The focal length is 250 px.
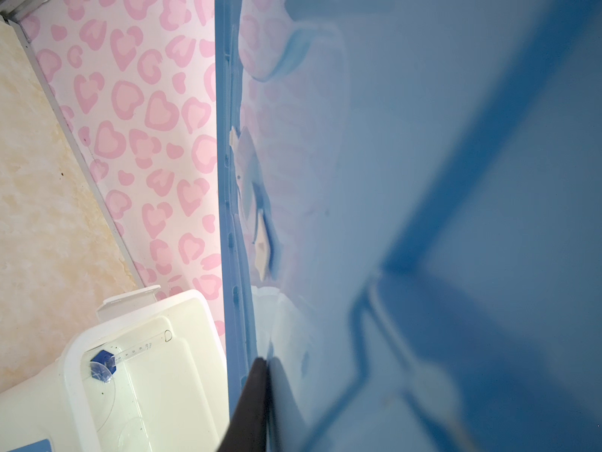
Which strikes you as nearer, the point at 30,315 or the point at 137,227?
the point at 30,315

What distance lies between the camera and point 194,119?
1.620ft

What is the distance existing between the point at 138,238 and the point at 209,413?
1.178 ft

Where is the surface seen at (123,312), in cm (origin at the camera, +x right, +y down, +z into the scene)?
(-21.9, 9.9, 29.3)

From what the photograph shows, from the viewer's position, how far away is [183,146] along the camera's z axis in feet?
1.646

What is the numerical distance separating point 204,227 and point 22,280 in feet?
0.928

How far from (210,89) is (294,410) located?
0.542 metres

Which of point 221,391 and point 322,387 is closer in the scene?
point 322,387

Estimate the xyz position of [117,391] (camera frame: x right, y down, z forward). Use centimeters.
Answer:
(-29.8, 25.1, 38.5)

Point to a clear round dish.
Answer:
[104, 391]

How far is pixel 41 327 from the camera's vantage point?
320 millimetres

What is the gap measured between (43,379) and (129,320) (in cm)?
7.8

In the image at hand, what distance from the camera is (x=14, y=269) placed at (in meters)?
0.312

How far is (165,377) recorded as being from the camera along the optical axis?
16.05 inches

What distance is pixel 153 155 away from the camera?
0.505 meters

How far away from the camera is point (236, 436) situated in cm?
5.9

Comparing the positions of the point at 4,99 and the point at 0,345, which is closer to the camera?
the point at 0,345

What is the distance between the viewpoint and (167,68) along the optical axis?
1.576 ft

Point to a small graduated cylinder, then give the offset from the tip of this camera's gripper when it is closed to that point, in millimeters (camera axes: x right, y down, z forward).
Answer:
[103, 361], offset (-307, 151, 283)
